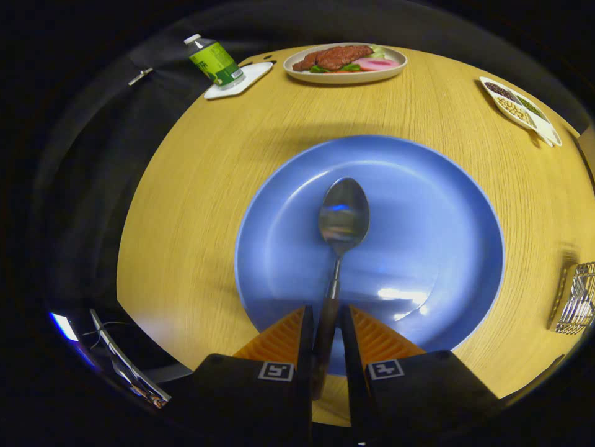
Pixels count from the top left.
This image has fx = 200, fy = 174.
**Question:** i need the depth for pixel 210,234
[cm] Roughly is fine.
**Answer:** 20 cm.

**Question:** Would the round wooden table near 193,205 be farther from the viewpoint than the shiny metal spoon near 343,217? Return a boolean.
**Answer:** True

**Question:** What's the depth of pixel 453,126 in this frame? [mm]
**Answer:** 153 mm.

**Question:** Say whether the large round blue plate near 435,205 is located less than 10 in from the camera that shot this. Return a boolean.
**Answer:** True

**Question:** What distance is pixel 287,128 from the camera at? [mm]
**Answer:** 215 mm.

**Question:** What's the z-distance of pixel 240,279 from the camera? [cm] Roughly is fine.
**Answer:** 15 cm.

